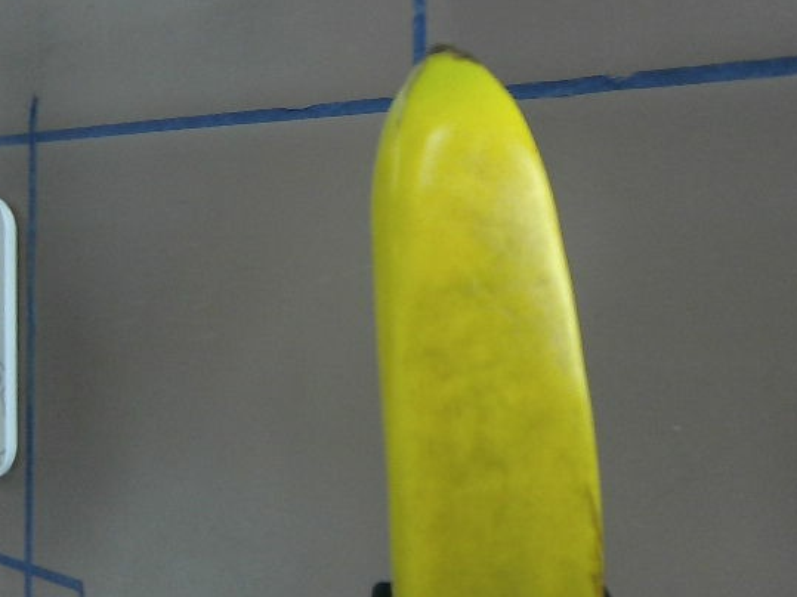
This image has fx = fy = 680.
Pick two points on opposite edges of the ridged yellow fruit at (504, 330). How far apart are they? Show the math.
Real size ≈ 3.5 cm
Edges: (379, 338), (577, 326)
Apparent size = √((577 - 379)² + (338 - 326)²) = 198 px
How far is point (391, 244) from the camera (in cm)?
12.3
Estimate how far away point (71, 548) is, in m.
0.603
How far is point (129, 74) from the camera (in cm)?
57.5
